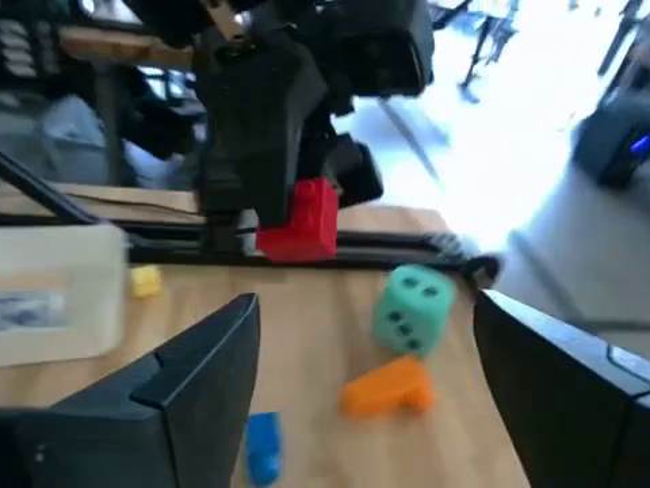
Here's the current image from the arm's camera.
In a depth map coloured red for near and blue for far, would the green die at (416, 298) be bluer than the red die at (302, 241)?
yes
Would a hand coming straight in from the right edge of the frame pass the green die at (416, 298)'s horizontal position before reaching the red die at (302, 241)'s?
yes
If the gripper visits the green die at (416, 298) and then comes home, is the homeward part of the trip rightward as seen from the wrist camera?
no
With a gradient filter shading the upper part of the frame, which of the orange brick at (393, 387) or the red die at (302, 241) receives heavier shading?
the red die
